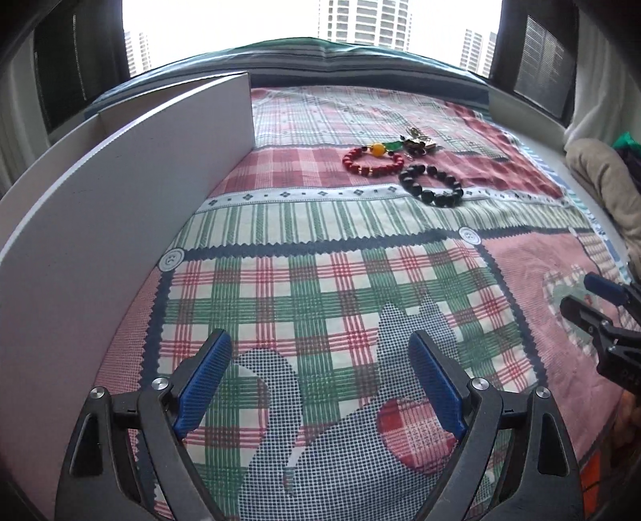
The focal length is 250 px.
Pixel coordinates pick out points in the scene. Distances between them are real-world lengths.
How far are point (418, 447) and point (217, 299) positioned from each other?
141 mm

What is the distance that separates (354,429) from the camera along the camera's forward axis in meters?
0.100

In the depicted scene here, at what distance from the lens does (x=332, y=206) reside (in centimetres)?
20.3

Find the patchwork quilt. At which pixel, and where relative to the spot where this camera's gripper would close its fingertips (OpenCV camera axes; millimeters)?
(320, 280), offset (2, -25, 26)

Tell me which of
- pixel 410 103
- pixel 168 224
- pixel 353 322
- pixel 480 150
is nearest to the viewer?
pixel 353 322

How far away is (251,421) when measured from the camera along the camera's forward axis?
0.101m

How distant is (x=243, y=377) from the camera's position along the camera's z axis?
116mm

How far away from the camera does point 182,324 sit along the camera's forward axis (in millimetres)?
131

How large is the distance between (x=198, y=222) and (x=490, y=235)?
262 mm

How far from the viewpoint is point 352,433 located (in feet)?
0.325

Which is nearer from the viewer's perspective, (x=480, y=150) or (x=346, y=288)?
(x=346, y=288)

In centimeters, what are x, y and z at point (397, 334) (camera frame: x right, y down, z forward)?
(4.6, 4.0, 13.4)

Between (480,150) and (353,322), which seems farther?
(480,150)

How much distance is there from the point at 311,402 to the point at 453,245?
15.2cm

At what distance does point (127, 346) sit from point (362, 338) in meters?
0.148

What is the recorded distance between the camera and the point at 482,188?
0.236 meters

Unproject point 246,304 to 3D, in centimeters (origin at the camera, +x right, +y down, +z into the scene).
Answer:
(-4.3, 2.4, 14.4)

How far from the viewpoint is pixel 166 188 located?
0.153 meters
